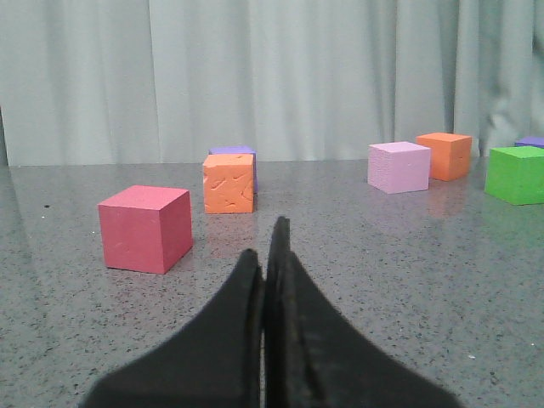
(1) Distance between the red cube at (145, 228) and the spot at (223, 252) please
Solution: 84 millimeters
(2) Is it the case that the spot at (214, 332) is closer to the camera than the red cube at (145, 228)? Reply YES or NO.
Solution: YES
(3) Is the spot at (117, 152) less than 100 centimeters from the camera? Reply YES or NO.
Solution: YES
